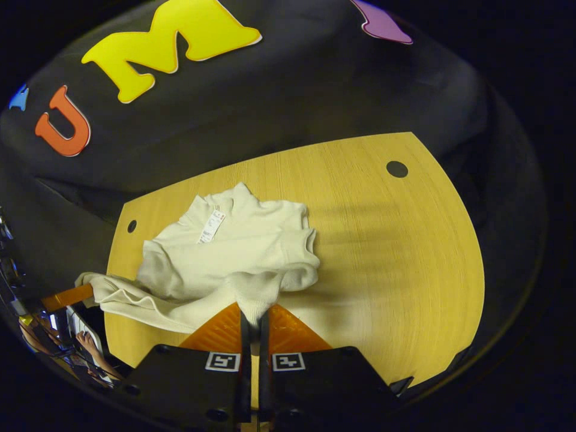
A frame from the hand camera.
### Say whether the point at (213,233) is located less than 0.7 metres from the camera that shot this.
yes

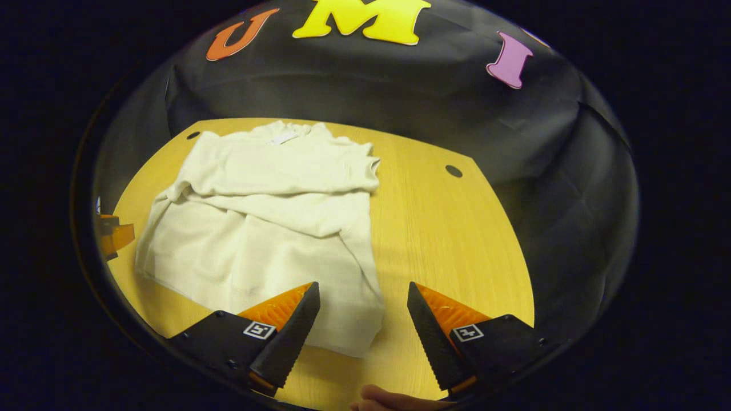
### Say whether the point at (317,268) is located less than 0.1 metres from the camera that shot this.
no

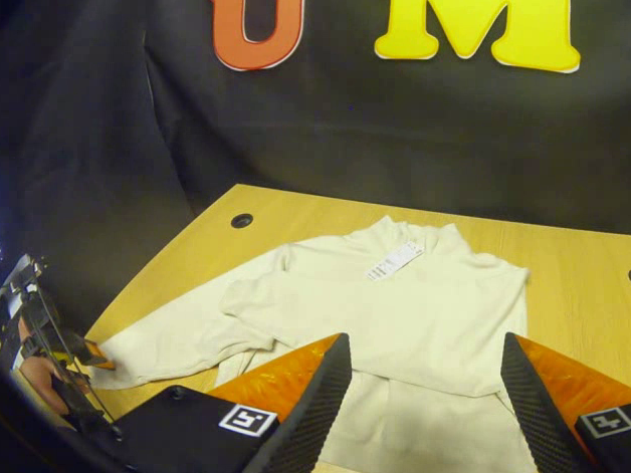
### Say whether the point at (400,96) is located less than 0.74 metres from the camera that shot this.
yes

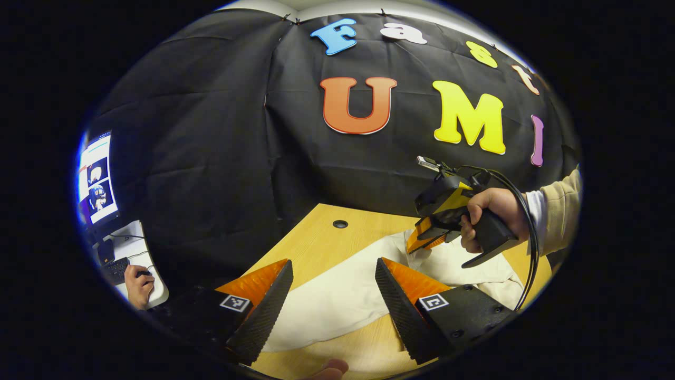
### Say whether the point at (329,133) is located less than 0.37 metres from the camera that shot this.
no

